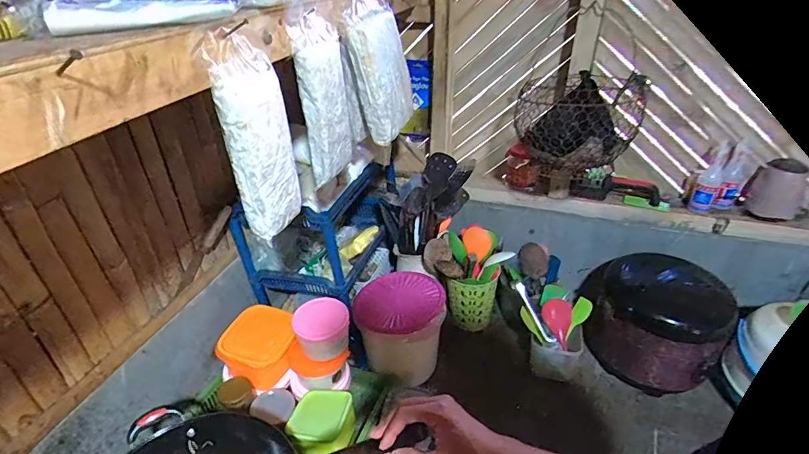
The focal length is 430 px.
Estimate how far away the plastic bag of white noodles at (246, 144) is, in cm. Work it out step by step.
Edge pixels: (220, 26), (279, 233)
True size ~ 25.5 cm
Size in the image = sqrt((279 - 220)**2 + (233 - 26)**2) = 215 px
Depth = focal length * true size / size in the image = 430 * 25.5 / 215 = 51.0 cm
